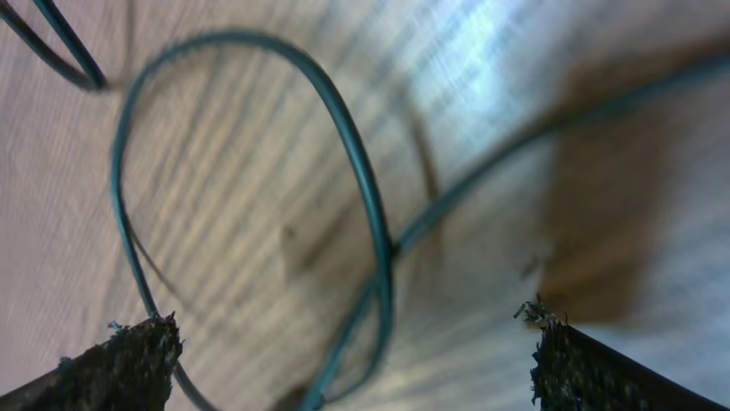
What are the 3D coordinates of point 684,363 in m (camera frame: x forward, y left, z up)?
(0.089, -0.078, -0.039)

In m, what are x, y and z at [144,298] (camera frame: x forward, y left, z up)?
(0.188, 0.111, -0.048)

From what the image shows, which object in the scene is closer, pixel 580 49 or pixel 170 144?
pixel 580 49

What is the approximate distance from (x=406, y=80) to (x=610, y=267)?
0.228ft

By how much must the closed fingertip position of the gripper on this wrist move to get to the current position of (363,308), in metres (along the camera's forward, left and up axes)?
(0.033, -0.001, -0.001)

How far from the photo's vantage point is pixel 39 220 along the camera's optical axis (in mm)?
216

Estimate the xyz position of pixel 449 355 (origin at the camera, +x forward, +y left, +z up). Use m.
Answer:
(0.118, -0.028, -0.049)

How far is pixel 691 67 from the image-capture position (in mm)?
73

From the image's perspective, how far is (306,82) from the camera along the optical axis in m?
0.11

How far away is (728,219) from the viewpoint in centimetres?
7.7

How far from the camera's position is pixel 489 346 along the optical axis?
11.1cm

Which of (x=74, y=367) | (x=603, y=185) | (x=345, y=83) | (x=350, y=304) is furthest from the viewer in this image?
(x=350, y=304)

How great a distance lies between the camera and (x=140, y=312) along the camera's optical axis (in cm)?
19.5

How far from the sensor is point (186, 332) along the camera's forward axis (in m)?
0.18

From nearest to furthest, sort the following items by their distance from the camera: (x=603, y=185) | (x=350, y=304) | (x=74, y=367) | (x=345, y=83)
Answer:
(x=74, y=367) → (x=603, y=185) → (x=345, y=83) → (x=350, y=304)

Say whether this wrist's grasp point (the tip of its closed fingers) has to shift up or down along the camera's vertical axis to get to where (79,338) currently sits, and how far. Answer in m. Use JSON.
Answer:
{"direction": "down", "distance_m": 0.053}

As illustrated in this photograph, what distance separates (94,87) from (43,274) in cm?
15.2

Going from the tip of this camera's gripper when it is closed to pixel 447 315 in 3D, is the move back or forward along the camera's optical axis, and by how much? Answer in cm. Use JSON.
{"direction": "forward", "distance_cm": 1.9}

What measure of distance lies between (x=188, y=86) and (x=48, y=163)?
120 mm

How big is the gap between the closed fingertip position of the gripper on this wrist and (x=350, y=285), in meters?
0.03

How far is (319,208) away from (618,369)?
88mm

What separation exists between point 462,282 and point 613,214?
0.04 m

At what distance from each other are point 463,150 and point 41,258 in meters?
0.27

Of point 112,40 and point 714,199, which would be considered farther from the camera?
point 112,40

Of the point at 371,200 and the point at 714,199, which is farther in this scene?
the point at 371,200

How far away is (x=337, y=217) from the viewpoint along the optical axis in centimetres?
12.1

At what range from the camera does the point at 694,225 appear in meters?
0.08
